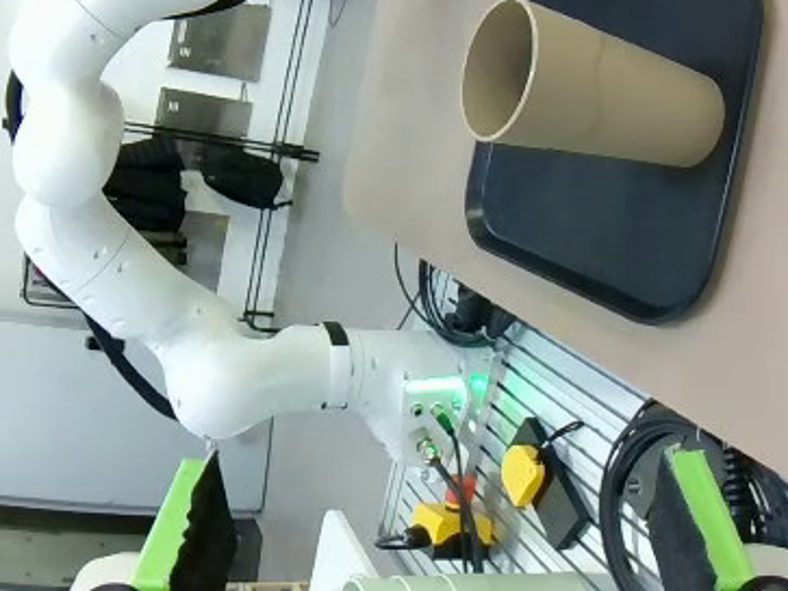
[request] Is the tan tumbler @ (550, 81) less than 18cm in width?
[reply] yes
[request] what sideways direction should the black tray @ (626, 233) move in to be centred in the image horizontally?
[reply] left
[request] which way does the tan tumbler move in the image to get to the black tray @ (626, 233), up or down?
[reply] down
